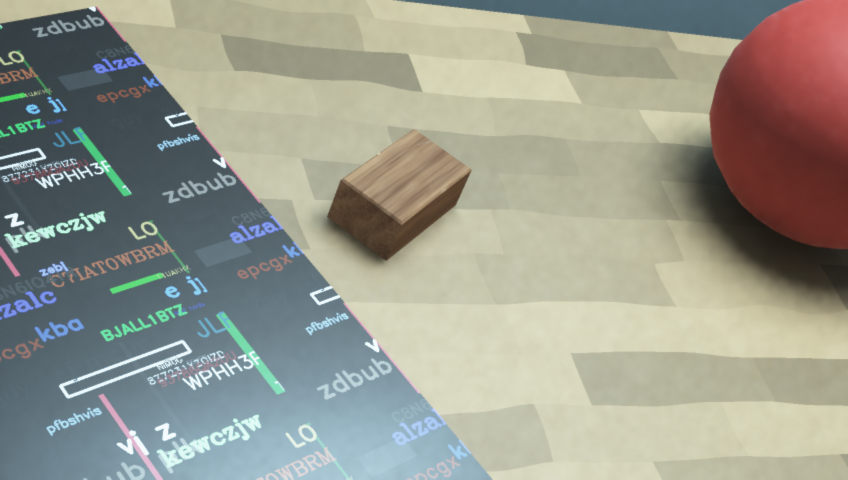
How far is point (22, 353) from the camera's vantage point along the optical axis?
11.04 inches

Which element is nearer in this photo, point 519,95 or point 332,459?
point 332,459

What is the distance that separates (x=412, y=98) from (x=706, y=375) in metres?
0.127

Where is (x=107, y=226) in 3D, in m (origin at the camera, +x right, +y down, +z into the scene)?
(-0.072, -0.003, 0.313)

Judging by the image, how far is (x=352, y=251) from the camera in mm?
376

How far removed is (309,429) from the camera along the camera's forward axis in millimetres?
290

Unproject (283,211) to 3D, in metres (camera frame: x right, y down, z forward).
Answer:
(-0.039, -0.008, 0.379)

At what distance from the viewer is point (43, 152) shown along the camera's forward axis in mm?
323

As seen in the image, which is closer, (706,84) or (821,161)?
(821,161)

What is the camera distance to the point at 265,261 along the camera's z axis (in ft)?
1.052

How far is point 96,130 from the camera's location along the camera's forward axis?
334 millimetres

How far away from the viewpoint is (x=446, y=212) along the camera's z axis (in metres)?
0.399

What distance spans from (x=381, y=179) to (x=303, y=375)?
92 mm

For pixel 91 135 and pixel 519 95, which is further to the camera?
pixel 519 95

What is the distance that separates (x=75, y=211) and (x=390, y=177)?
0.097m

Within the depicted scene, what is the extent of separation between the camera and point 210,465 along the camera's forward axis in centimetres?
27.5

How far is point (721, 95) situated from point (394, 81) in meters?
0.103
